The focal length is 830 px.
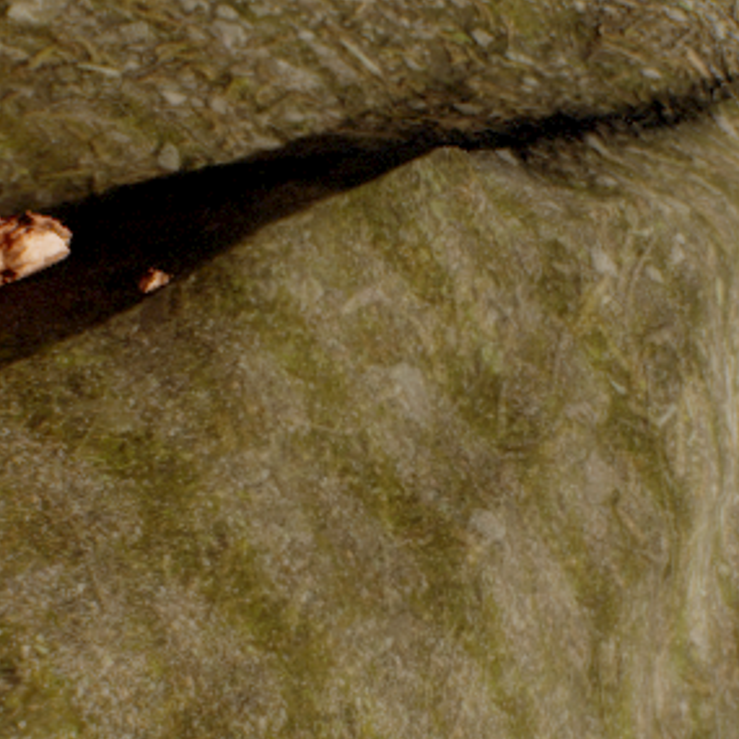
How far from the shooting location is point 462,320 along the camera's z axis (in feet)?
52.6

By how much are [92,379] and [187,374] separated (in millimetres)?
1364

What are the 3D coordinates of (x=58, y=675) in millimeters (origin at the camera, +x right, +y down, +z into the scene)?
(-3444, 3413, 8813)

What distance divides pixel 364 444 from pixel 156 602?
462 cm

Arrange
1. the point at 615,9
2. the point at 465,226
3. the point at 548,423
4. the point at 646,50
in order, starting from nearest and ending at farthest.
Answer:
the point at 548,423 → the point at 465,226 → the point at 646,50 → the point at 615,9

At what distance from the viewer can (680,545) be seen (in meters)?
17.1

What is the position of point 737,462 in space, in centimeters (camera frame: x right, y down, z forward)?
(975, 258, 2158)

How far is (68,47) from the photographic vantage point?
23159mm

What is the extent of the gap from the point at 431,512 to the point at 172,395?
4.48 m

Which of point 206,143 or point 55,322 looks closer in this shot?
point 55,322

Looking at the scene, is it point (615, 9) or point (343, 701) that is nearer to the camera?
point (343, 701)

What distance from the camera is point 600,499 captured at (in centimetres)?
1610

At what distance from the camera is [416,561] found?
12.6 metres

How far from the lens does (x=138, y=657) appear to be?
9409mm

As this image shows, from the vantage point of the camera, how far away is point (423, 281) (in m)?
16.0

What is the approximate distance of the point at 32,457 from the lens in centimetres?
1088

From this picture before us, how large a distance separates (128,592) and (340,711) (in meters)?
3.17

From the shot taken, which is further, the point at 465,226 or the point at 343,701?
the point at 465,226

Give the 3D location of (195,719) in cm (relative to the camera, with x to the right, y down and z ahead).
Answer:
(-209, 422, 942)

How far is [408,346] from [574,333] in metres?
4.34

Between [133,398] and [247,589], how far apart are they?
130 inches

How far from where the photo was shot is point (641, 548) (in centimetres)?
1621

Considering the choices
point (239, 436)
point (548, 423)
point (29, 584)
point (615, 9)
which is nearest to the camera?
point (29, 584)
